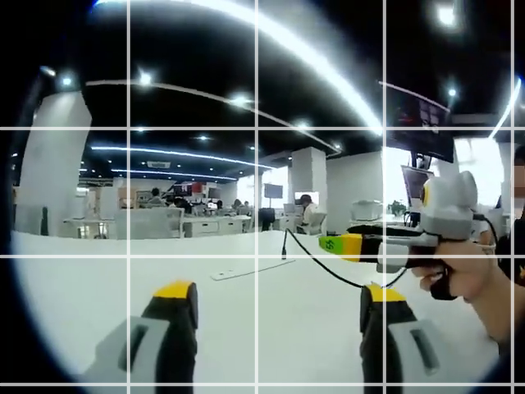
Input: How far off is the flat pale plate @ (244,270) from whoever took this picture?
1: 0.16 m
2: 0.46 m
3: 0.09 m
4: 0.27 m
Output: 2
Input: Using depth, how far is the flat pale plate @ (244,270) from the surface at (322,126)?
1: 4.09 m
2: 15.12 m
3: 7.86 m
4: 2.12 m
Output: 1
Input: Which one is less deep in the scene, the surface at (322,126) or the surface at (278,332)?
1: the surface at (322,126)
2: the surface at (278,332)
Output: 2
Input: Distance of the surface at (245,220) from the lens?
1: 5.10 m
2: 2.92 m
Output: 2
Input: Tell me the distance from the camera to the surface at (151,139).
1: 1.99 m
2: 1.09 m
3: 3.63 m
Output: 3
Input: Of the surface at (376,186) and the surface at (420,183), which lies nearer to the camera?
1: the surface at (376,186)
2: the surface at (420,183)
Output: 2
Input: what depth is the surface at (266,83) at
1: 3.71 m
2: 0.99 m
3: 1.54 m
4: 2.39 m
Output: 4
